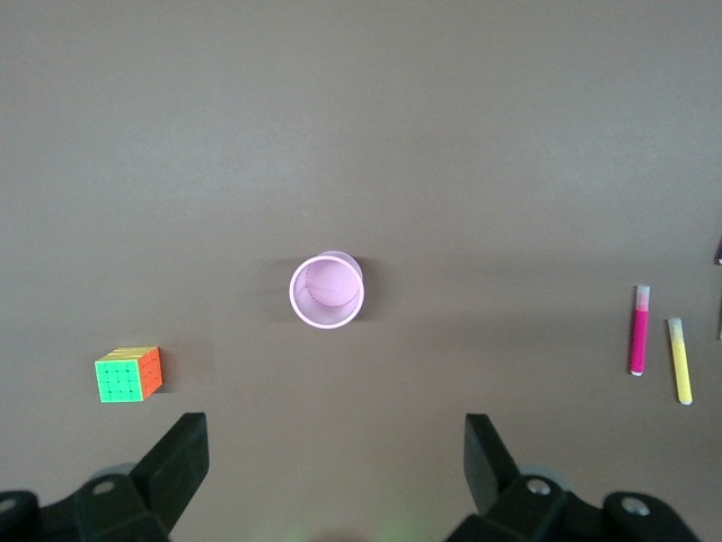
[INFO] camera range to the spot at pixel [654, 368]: 64.0 cm
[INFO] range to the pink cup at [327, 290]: 62.1 cm
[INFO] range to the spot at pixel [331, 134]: 59.5 cm
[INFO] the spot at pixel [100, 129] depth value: 59.7 cm
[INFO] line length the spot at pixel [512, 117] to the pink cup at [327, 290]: 34.6 cm
